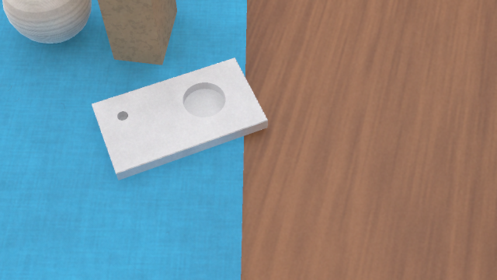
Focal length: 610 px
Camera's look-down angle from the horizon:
58°
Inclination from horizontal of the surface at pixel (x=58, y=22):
79°
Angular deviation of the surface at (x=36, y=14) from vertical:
27°
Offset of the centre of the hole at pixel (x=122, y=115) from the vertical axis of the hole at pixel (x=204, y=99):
5cm
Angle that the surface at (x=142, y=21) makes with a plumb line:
0°
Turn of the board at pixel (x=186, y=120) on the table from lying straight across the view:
23°
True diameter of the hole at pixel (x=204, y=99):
3cm
